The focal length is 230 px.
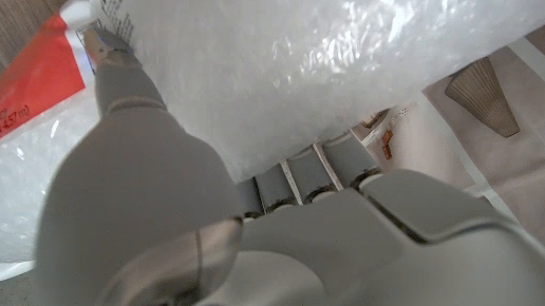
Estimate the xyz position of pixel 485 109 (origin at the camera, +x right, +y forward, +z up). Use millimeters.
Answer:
(350, 424, 68)

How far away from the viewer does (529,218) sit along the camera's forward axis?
1.338 ft

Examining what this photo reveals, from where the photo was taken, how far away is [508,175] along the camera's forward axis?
418 millimetres

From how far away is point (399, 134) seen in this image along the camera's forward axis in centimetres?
55.9

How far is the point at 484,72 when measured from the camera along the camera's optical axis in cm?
41.4

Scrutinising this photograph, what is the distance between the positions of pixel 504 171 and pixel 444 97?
0.145 meters

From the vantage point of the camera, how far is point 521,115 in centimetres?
38.9

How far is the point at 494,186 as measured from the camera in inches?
17.13

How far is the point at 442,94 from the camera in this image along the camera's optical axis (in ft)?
1.559

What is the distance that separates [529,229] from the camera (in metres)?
0.411

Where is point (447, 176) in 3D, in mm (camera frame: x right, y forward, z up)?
(340, 497, -42)

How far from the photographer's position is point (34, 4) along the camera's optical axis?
0.181 metres

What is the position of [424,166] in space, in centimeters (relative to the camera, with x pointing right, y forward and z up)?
(31.6, 52.8, -2.5)
